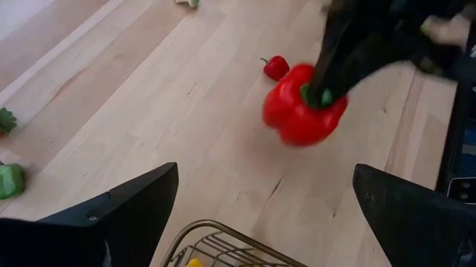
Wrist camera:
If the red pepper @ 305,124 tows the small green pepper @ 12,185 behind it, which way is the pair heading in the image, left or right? right
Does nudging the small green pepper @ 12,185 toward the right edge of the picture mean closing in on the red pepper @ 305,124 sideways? yes
